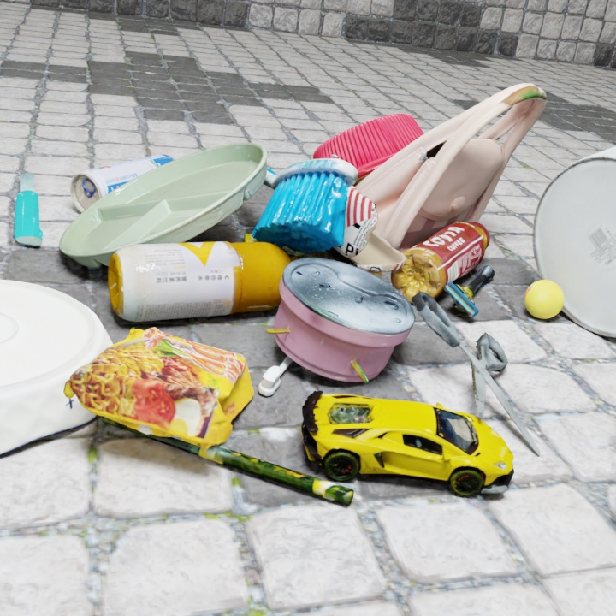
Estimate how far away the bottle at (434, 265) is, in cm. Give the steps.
Edges: (399, 290), (483, 225)
Actual size across the line of sight ~ 11.7 cm
Apparent size = sqrt((483 - 399)**2 + (290 - 225)**2) = 106 px
Focal length ~ 790 px
Distance = focal length * actual size / apparent size = 790 * 11.7 / 106 = 87.2 cm
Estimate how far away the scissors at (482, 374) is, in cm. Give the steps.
Edges: (417, 294), (538, 454)
Actual size across the line of sight ~ 16.6 cm
Apparent size = sqrt((538 - 417)**2 + (454 - 294)**2) = 201 px
Distance = focal length * actual size / apparent size = 790 * 16.6 / 201 = 65.2 cm
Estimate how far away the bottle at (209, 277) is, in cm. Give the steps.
Edges: (107, 273), (290, 260)
Actual size across the line of sight ~ 16.8 cm
Apparent size = sqrt((290 - 107)**2 + (273 - 260)**2) = 183 px
Distance = focal length * actual size / apparent size = 790 * 16.8 / 183 = 72.5 cm
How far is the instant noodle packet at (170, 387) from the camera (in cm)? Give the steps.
Edges: (80, 367), (237, 416)
Actual size across the line of sight ~ 11.7 cm
Apparent size = sqrt((237 - 80)**2 + (416 - 367)**2) = 164 px
Distance = focal length * actual size / apparent size = 790 * 11.7 / 164 = 56.4 cm
